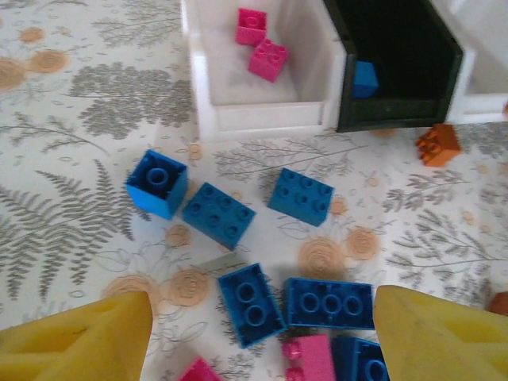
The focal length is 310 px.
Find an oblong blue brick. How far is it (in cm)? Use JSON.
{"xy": [329, 303], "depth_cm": 22.2}
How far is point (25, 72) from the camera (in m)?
0.280
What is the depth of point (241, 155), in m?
0.282
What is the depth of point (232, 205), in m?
0.238
